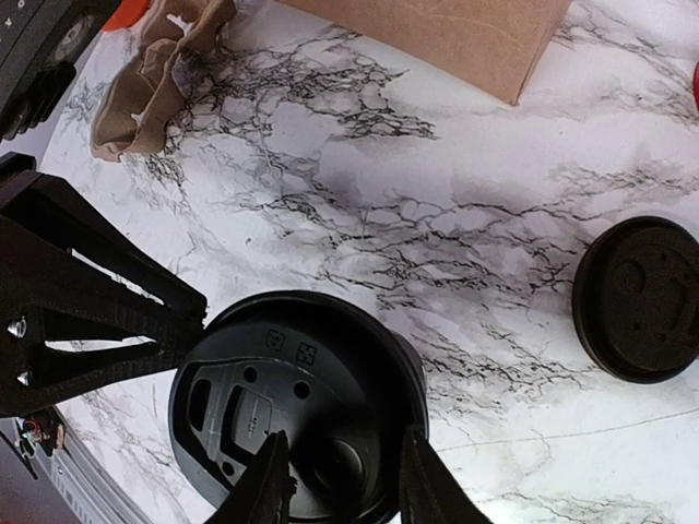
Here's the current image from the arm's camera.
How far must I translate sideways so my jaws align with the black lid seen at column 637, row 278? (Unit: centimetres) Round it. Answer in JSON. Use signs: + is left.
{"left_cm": -15}
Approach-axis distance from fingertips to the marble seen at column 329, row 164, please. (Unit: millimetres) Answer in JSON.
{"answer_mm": 187}
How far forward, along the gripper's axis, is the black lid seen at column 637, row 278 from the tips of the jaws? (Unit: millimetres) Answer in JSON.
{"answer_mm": 66}
